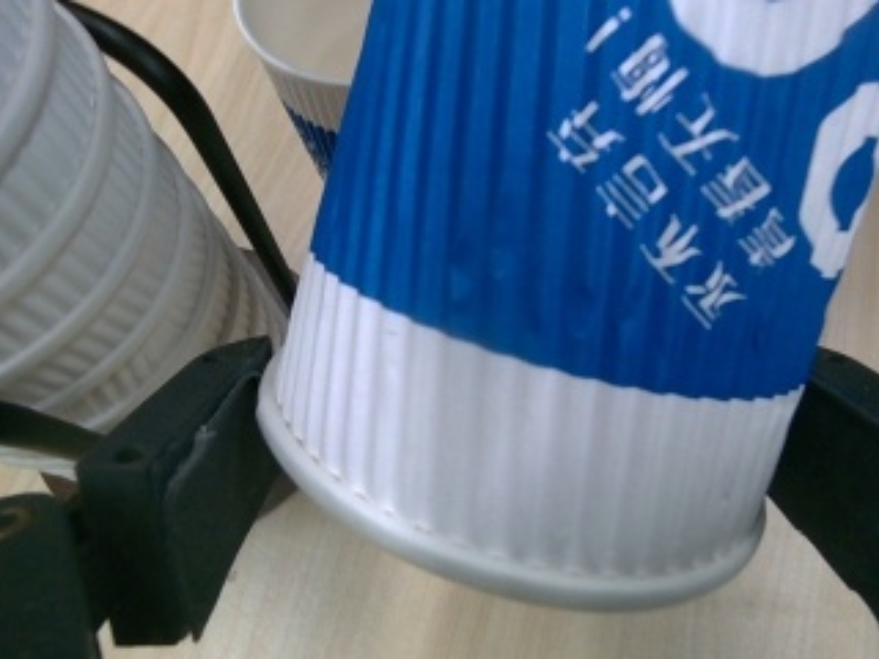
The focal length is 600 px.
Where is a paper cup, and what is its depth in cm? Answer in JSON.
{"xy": [608, 157], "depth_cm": 5.3}
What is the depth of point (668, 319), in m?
0.057
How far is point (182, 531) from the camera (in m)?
0.064
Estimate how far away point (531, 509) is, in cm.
6.1
